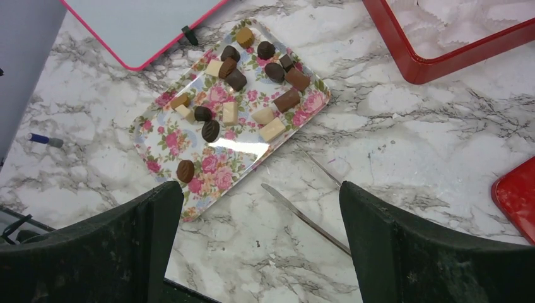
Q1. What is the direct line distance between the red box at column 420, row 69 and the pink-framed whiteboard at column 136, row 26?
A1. 44.3 centimeters

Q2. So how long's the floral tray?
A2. 29.5 centimeters

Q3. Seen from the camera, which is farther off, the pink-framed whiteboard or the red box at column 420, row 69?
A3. the pink-framed whiteboard

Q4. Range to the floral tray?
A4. 46.1 centimeters

